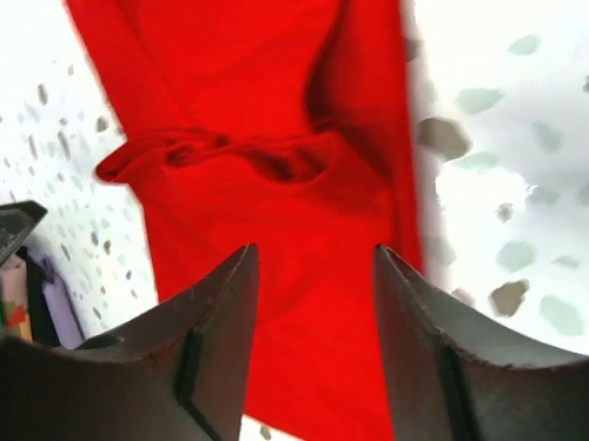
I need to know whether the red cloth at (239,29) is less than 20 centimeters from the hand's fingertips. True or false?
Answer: true
